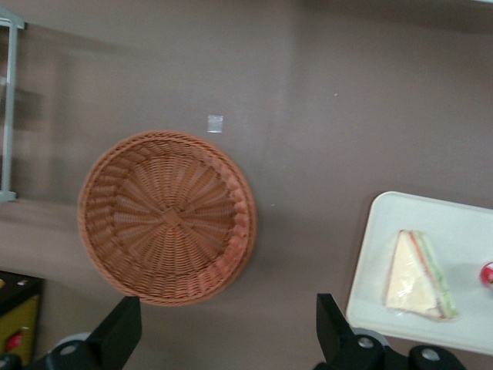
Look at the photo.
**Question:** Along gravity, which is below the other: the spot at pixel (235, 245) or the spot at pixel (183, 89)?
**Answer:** spot at pixel (183, 89)

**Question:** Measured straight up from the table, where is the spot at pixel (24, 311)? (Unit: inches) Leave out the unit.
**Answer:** 1.9

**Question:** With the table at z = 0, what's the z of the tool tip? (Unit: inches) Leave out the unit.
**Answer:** 15.0

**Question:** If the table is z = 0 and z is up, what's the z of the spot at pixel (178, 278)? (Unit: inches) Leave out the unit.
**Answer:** 0.7

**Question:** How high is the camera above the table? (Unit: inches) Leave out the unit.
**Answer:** 21.2

